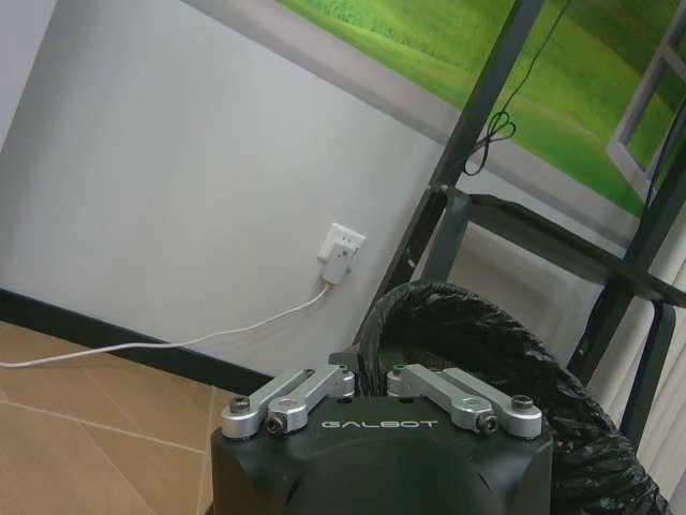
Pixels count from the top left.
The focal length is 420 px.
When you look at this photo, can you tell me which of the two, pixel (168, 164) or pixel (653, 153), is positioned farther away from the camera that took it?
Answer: pixel (653, 153)
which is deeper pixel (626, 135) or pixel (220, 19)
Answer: pixel (626, 135)
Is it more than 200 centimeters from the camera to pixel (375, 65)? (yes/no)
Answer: no
